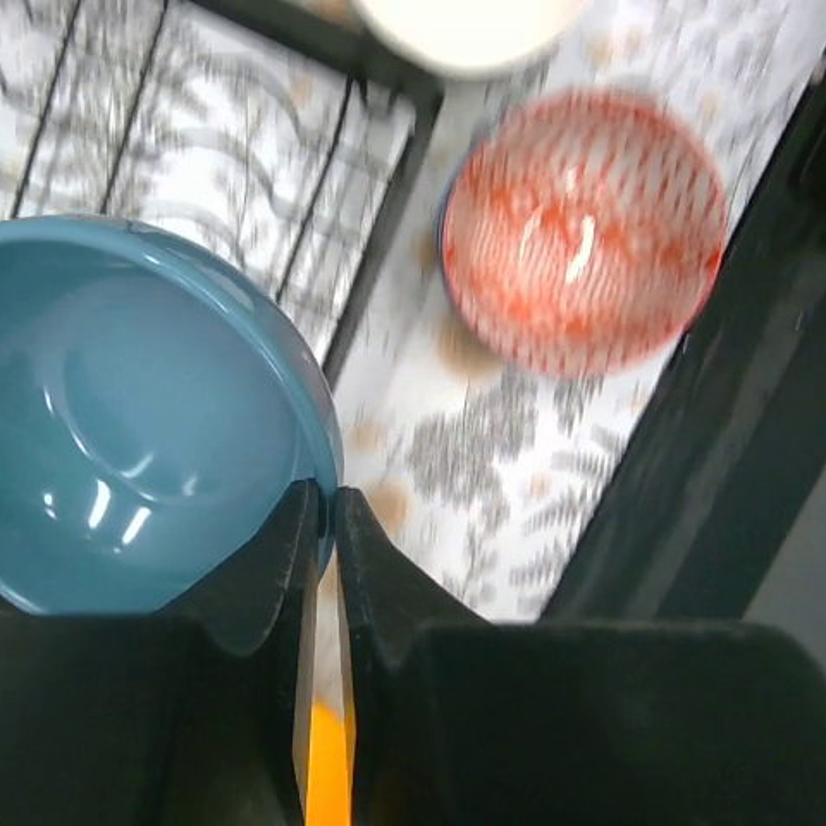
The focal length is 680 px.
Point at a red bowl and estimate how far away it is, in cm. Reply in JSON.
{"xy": [584, 224], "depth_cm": 33.1}
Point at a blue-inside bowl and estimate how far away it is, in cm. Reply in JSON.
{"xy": [102, 408], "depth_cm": 16.8}
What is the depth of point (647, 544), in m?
0.40
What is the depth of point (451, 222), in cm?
29.6
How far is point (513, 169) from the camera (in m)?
0.32
